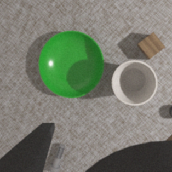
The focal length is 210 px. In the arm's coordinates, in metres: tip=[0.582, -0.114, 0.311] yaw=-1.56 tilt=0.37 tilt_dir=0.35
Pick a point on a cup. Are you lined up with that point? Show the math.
Cup: at (134, 83)
Where the gripper would land: (131, 81)
Gap right in the image ≈ 0.006 m
Gap up in the image ≈ -0.004 m
Image right, in the arm's axes = (cos(yaw), sin(yaw)) = (cos(-1.56), sin(-1.56)) = (0.011, -1.000)
Image up, in the arm's axes = (-sin(yaw), cos(yaw)) = (1.000, 0.011)
Move = gap right × image right + gap up × image up = 0.006 × (0.011, -1.000) + (-0.004) × (1.000, 0.011) = (-0.004, -0.006) m
Goal = tip + move = (0.582, -0.114) + (-0.004, -0.006) = (0.578, -0.120) m
Length of the move = √((-0.004)² + (-0.006)²) = 0.007 m
Lined up (within 0.02 m)? 0.007 < 0.02, so yes
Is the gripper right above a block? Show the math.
Block: at (150, 45)
Where the gripper would land: (131, 81)
Gap right in the image ≈ 0.041 m
Gap up in the image ≈ 0.080 m
Image right, in the arm's axes = (cos(yaw), sin(yaw)) = (cos(-1.56), sin(-1.56)) = (0.011, -1.000)
Image up, in the arm's axes = (-sin(yaw), cos(yaw)) = (1.000, 0.011)
Move = gap right × image right + gap up × image up = 0.041 × (0.011, -1.000) + 0.080 × (1.000, 0.011) = (0.080, -0.040) m
Goal = tip + move = (0.582, -0.114) + (0.080, -0.040) = (0.662, -0.154) m
Length of the move = √(0.080² + (-0.040)²) = 0.089 m
Lined up (within 0.02 m)? 0.089 ≥ 0.02, so no
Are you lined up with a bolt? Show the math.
Bolt: at (57, 159)
Where the gripper would land: (131, 81)
Gap right in the image ≈ -0.179 m
Gap up in the image ≈ -0.190 m
Image right, in the arm's axes = (cos(yaw), sin(yaw)) = (cos(-1.56), sin(-1.56)) = (0.011, -1.000)
Image up, in the arm's axes = (-sin(yaw), cos(yaw)) = (1.000, 0.011)
Move = gap right × image right + gap up × image up = -0.179 × (0.011, -1.000) + (-0.190) × (1.000, 0.011) = (-0.192, 0.177) m
Goal = tip + move = (0.582, -0.114) + (-0.192, 0.177) = (0.390, 0.063) m
Length of the move = √((-0.192)² + 0.177²) = 0.261 m
Lined up (within 0.02 m)? 0.261 ≥ 0.02, so no
